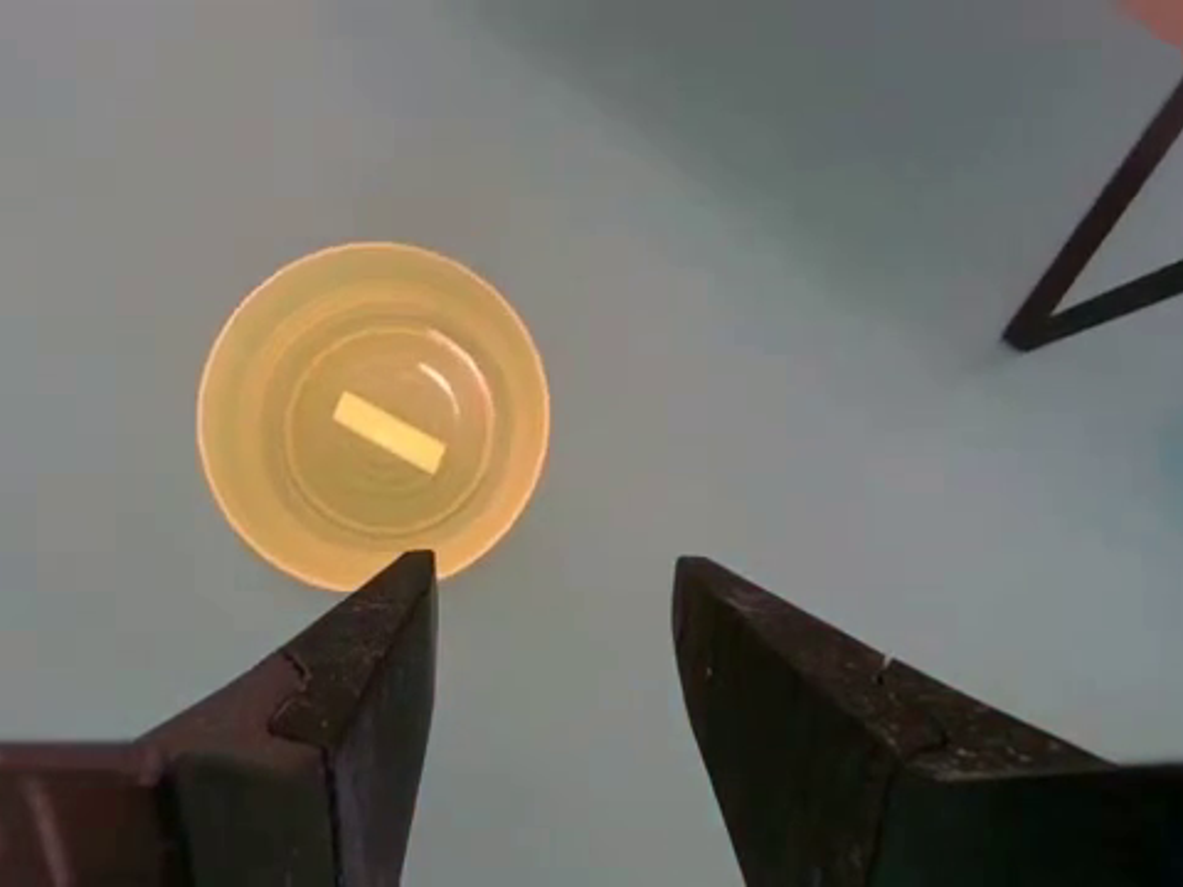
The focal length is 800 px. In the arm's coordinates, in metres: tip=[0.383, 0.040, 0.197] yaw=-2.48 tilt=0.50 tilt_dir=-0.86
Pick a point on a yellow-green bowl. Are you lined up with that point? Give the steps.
Yellow-green bowl: at (274, 489)
Going straight down, the gripper lands at: (519, 571)
Gap right in the image ≈ -0.088 m
Gap up in the image ≈ 0.029 m
Image right, in the arm's axes = (cos(yaw), sin(yaw)) = (cos(-2.48), sin(-2.48)) = (-0.789, -0.614)
Image up, in the arm's axes = (-sin(yaw), cos(yaw)) = (0.614, -0.789)
Move = gap right · image right + gap up · image up = -0.088 · (-0.789, -0.614) + 0.029 · (0.614, -0.789) = (0.087, 0.031) m
Goal = tip + move = (0.383, 0.040) + (0.087, 0.031) = (0.470, 0.071) m
Distance to move = √(0.087² + 0.031²) = 0.092 m
Lined up (within 0.02 m)? 0.092 ≥ 0.02, so no
